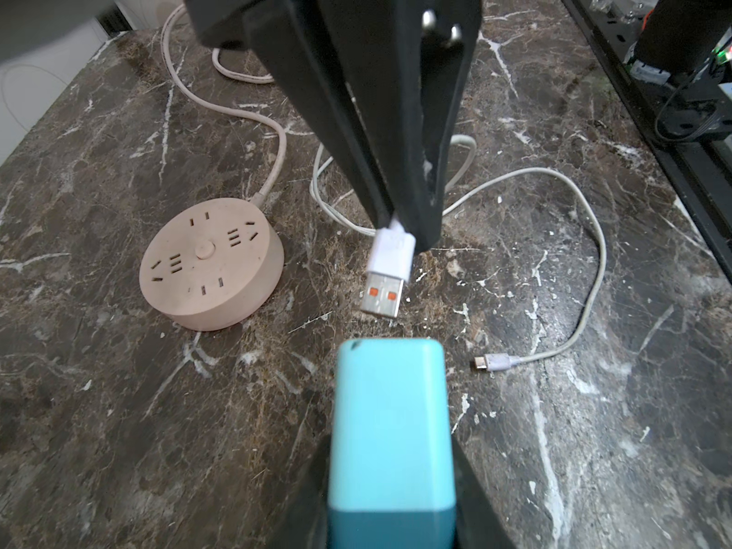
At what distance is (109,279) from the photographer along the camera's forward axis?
0.938 ft

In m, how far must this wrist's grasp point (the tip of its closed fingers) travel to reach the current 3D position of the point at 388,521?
0.035

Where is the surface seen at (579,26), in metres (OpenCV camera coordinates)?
(0.269, -0.291, 0.365)

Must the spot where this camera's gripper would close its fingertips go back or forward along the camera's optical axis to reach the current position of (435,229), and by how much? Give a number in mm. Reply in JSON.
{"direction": "forward", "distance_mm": 18}

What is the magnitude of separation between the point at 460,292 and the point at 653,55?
298mm

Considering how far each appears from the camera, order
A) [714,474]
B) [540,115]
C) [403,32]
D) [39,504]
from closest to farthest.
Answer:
1. [403,32]
2. [714,474]
3. [39,504]
4. [540,115]

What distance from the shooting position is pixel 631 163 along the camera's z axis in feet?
0.846

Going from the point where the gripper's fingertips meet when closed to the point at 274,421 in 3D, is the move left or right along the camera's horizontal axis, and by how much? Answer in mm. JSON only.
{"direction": "left", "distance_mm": 66}

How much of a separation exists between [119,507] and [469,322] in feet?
0.802

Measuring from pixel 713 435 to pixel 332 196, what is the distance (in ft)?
1.002

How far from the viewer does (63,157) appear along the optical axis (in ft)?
1.274

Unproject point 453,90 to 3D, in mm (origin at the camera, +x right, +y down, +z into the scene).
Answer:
(31, -60, 106)

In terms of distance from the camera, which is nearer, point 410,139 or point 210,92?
point 410,139

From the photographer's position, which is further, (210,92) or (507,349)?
(210,92)

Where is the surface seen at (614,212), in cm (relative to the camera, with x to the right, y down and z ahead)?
(20.4, -4.7, 23.7)

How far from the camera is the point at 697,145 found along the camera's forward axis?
0.252 meters

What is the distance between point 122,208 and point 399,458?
1.239 ft

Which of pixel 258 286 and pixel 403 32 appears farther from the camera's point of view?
pixel 258 286

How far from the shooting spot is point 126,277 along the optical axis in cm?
28.4

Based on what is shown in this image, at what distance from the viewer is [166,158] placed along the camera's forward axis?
14.04 inches

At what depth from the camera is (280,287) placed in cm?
25.3

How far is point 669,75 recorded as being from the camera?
0.273 metres

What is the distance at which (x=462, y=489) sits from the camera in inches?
2.69

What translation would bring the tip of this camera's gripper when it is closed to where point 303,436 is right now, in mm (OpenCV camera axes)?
(-46, 46, 103)

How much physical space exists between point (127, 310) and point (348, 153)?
10.30 inches

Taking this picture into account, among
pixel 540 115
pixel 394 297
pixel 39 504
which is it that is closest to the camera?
pixel 394 297

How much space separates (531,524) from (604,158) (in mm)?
279
